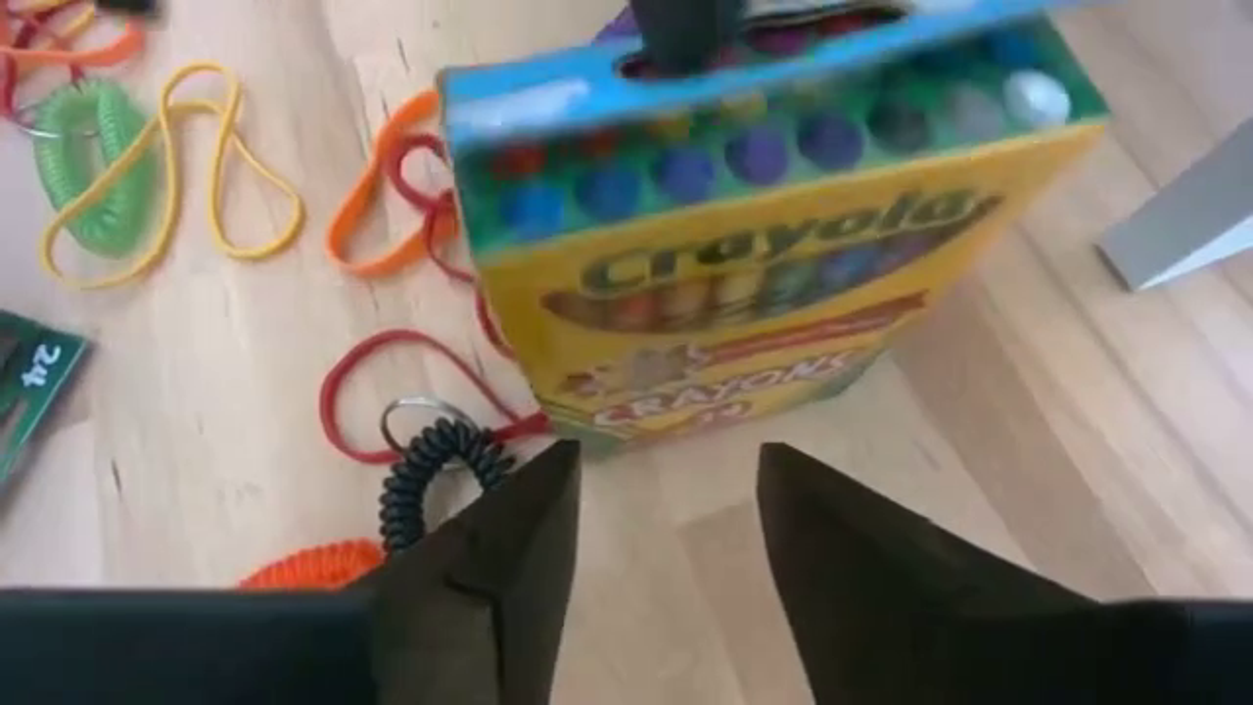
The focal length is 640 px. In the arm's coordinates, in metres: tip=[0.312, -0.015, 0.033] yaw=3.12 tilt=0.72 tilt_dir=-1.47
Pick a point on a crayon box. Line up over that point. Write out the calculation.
Crayon box: at (725, 218)
Going straight down, the gripper lands at: (686, 501)
Gap right in the picture: about 0.006 m
Gap up in the picture: about 0.016 m
Picture right, in the arm's axes = (cos(yaw), sin(yaw)) = (cos(3.12), sin(3.12)) = (-1.000, 0.022)
Picture up, in the arm's axes = (-sin(yaw), cos(yaw)) = (-0.022, -1.000)
Move = gap right * picture right + gap up * picture up = 0.006 * (-1.000, 0.022) + 0.016 * (-0.022, -1.000) = (-0.006, -0.016) m
Target = tip + move = (0.312, -0.015) + (-0.006, -0.016) = (0.306, -0.031) m
Distance to move = sqrt((-0.006)^2 + (-0.016)^2) = 0.017 m
Lined up to begin with (within 0.02 m)? 0.017 < 0.02, so yes
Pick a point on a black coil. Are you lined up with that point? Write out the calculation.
Black coil: at (451, 441)
Going straight down, the gripper lands at: (686, 501)
Gap right in the picture: about -0.055 m
Gap up in the picture: about 0.013 m
Picture right, in the arm's axes = (cos(yaw), sin(yaw)) = (cos(3.12), sin(3.12)) = (-1.000, 0.022)
Picture up, in the arm's axes = (-sin(yaw), cos(yaw)) = (-0.022, -1.000)
Move = gap right * picture right + gap up * picture up = -0.055 * (-1.000, 0.022) + 0.013 * (-0.022, -1.000) = (0.055, -0.014) m
Target = tip + move = (0.312, -0.015) + (0.055, -0.014) = (0.367, -0.029) m
Distance to move = sqrt(0.055^2 + (-0.014)^2) = 0.057 m
Lined up (within 0.02 m)? 0.057 >= 0.02, so no
